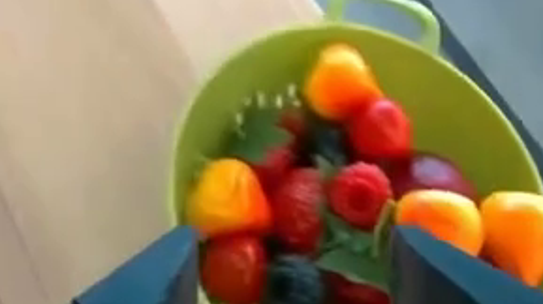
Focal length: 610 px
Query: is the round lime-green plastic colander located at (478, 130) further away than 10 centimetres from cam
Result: Yes
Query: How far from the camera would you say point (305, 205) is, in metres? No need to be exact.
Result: Roughly 0.23 metres from the viewpoint.
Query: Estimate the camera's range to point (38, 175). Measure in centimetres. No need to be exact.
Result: It's roughly 26 centimetres from the lens.
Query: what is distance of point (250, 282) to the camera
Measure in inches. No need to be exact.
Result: That's 8 inches.
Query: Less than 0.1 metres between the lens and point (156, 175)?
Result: No
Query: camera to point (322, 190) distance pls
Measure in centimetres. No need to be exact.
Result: 23 centimetres.
